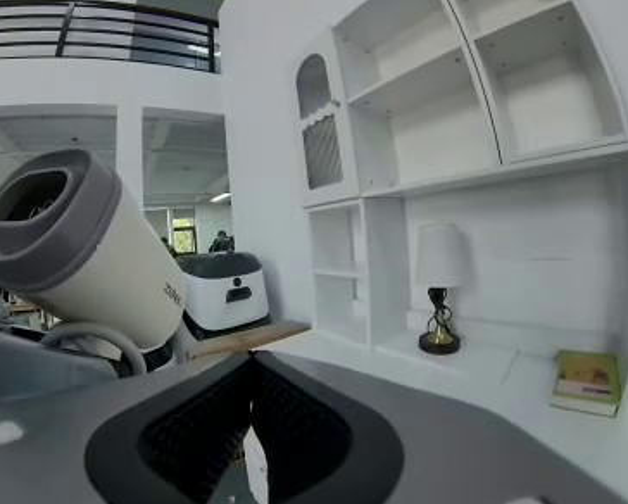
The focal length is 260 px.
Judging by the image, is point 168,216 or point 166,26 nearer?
point 166,26

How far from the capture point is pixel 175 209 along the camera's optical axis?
12.352ft

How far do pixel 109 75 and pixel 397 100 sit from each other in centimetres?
224.6

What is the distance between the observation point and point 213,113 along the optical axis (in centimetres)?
208.3

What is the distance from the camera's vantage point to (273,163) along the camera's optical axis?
1.61 meters

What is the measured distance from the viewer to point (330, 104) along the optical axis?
0.83 meters

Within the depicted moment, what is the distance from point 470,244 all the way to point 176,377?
93.7 cm

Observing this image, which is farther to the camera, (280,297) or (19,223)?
(280,297)

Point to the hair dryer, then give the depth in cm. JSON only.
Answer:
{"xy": [81, 249], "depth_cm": 6.7}

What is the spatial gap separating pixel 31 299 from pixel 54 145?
3.69 metres

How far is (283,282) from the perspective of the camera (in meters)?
1.65

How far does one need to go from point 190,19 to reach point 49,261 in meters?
3.43

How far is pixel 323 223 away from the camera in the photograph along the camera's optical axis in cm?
106.9

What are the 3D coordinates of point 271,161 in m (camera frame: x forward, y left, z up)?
(1.621, 0.264, 0.590)

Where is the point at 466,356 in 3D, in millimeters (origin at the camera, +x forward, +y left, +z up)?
(739, -461, -312)

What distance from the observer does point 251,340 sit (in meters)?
1.17

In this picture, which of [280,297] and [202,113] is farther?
[202,113]

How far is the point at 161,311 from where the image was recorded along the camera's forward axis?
0.397ft
